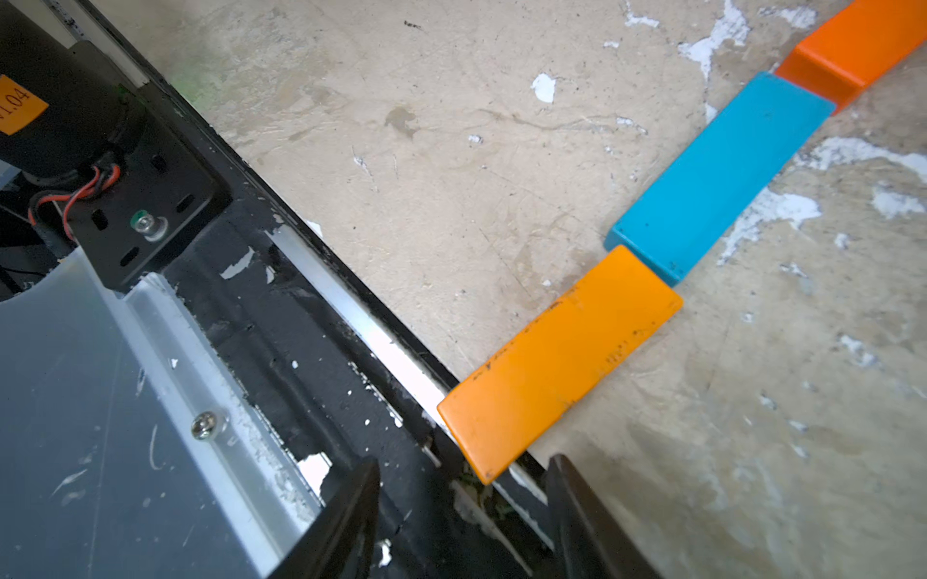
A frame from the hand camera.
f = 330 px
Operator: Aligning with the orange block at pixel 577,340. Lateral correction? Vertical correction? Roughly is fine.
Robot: Jog 4cm right and 2cm up.
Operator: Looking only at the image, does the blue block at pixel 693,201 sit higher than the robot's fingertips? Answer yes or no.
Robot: Yes.
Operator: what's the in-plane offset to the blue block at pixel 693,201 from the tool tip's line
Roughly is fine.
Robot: 8cm right and 6cm up in the gripper frame.
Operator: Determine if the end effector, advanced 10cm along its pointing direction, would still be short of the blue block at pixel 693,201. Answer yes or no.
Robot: no
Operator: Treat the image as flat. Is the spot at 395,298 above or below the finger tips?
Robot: In the image, the spot at 395,298 is above the finger tips.
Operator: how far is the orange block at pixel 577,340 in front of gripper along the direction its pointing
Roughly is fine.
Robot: Approximately 3cm.
